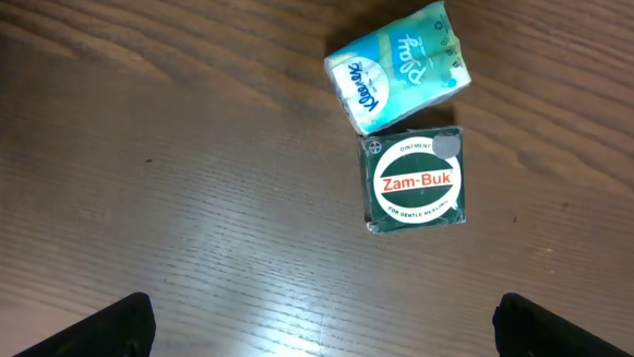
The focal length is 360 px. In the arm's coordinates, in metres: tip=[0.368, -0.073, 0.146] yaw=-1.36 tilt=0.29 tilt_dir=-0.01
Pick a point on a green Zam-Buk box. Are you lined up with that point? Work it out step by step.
Green Zam-Buk box: pixel (417, 180)
Where the gripper would land: (305, 199)
Gap right in the image ~ 0.070 m
Gap up in the image ~ 0.017 m
Image right, in the arm's axes = (cos(yaw), sin(yaw)) = (cos(-1.36), sin(-1.36)) = (0.209, -0.978)
Image up, in the arm's axes = (-sin(yaw), cos(yaw)) = (0.978, 0.209)
Move = gap right * image right + gap up * image up = 0.070 * (0.209, -0.978) + 0.017 * (0.978, 0.209) = (0.031, -0.065) m
Goal = tip + move = (0.368, -0.073) + (0.031, -0.065) = (0.399, -0.138) m
Distance to move = sqrt(0.031**2 + (-0.065)**2) = 0.072 m
Lined up (within 0.02 m)? 0.072 >= 0.02, so no
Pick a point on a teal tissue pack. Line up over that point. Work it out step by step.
Teal tissue pack: pixel (398, 67)
Where the gripper would land: (305, 199)
Gap right in the image ~ 0.052 m
Gap up in the image ~ 0.084 m
Image right, in the arm's axes = (cos(yaw), sin(yaw)) = (cos(-1.36), sin(-1.36)) = (0.209, -0.978)
Image up, in the arm's axes = (-sin(yaw), cos(yaw)) = (0.978, 0.209)
Move = gap right * image right + gap up * image up = 0.052 * (0.209, -0.978) + 0.084 * (0.978, 0.209) = (0.093, -0.033) m
Goal = tip + move = (0.368, -0.073) + (0.093, -0.033) = (0.461, -0.106) m
Distance to move = sqrt(0.093**2 + (-0.033)**2) = 0.099 m
Lined up to begin with (within 0.02 m)? 0.099 >= 0.02, so no
